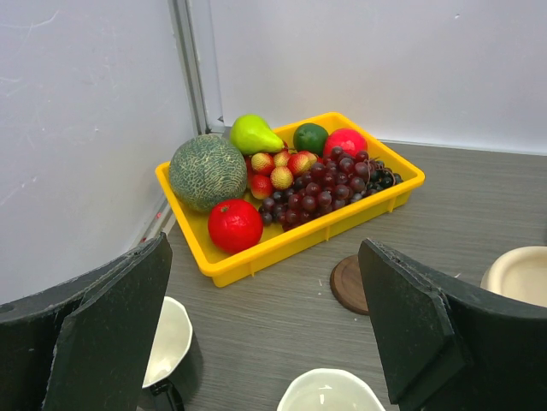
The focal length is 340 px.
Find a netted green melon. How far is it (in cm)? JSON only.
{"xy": [208, 170], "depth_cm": 47.1}
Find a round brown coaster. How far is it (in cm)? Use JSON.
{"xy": [346, 282], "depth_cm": 44.0}
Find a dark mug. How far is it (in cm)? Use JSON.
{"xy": [172, 383], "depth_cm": 28.5}
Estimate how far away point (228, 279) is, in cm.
44.4
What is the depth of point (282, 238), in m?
0.439
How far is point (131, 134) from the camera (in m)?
0.527
